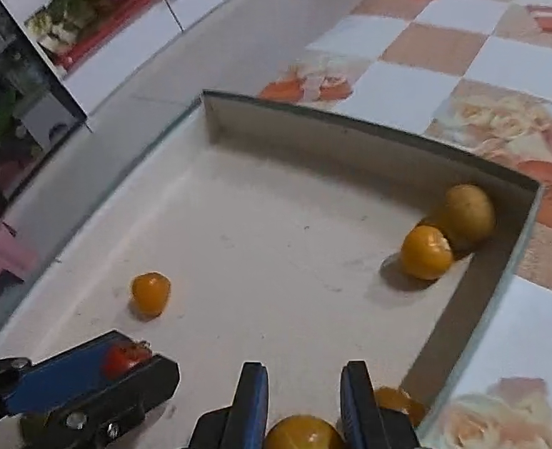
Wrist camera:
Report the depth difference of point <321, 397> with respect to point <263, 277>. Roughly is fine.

-5 centimeters

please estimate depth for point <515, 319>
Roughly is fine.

15 centimeters

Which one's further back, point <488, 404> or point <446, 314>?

Point <446, 314>

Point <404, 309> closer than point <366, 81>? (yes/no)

Yes

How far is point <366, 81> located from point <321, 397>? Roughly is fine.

21 centimeters

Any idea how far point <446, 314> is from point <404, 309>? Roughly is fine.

2 centimeters

